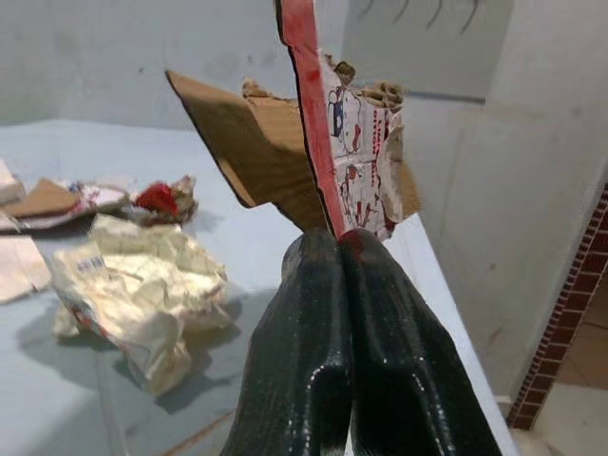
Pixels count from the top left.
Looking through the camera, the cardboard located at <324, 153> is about 11.3 cm away.
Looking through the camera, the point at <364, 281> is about 7.2 cm away.
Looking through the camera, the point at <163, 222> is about 36.5 cm away.
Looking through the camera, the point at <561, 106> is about 79.6 cm away.
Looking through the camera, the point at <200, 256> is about 27.9 cm away.
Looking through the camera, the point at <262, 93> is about 16.4 cm away.
